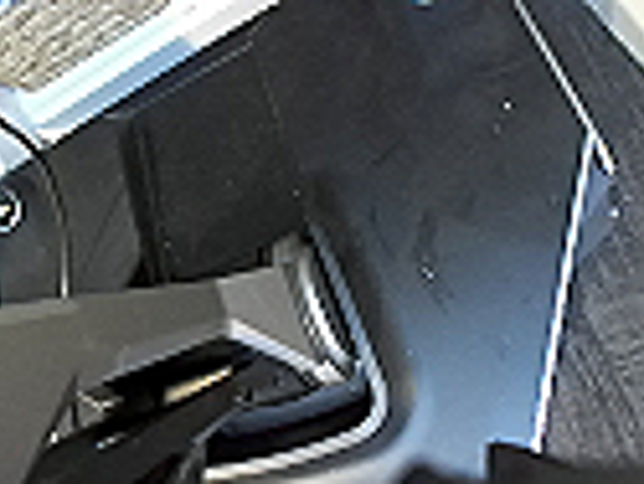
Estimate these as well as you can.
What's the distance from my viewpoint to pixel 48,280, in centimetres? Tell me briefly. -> In camera coordinates, pixel 48,280 has a depth of 50.2 cm.
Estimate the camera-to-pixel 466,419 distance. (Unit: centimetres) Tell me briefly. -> The depth of pixel 466,419 is 37.4 cm.
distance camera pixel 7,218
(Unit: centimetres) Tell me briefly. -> Looking through the camera, pixel 7,218 is about 52.0 cm away.
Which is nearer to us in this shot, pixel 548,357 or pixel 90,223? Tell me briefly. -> Looking at pixel 548,357 and pixel 90,223, the camera sits closer to pixel 548,357.
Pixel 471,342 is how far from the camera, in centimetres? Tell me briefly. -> From the lens, pixel 471,342 is about 38.1 cm away.
